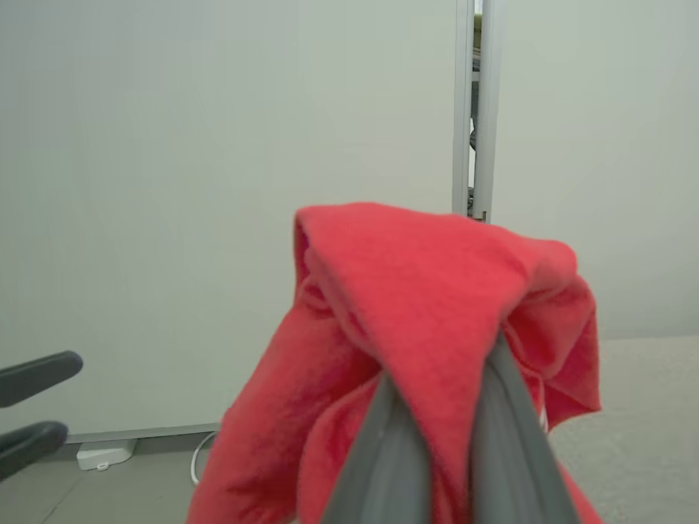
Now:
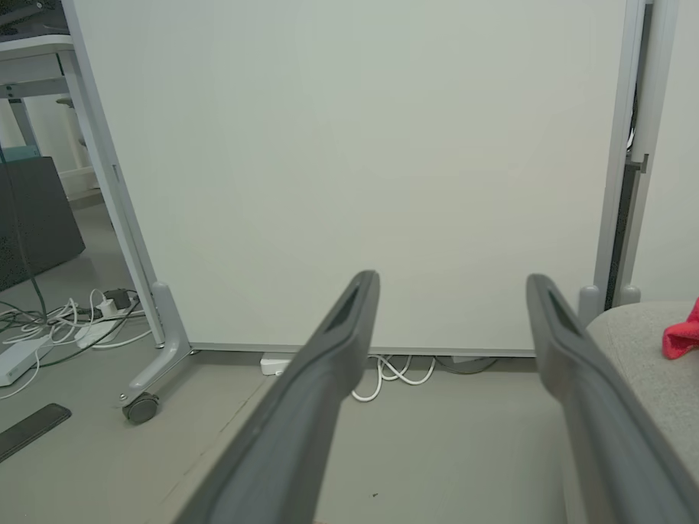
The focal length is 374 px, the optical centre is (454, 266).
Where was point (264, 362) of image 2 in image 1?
[82, 455]
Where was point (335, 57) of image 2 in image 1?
[157, 111]
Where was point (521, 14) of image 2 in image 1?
[357, 83]
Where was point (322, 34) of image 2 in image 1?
[140, 86]
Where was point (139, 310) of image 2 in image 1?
out of view
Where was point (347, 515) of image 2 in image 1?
out of view
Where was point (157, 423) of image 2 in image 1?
out of view
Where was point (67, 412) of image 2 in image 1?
out of view
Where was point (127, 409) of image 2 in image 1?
out of view
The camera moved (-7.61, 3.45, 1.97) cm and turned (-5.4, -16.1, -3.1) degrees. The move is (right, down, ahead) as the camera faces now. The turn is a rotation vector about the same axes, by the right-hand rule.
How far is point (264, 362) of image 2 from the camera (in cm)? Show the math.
Same point in image 1: (82, 455)
Lens distortion: too large to triangulate
Depth by eye ≈ 90.8 cm
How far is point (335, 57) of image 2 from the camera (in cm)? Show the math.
Same point in image 1: (157, 111)
Lens distortion: too large to triangulate
Depth by eye ≈ 62.8 cm
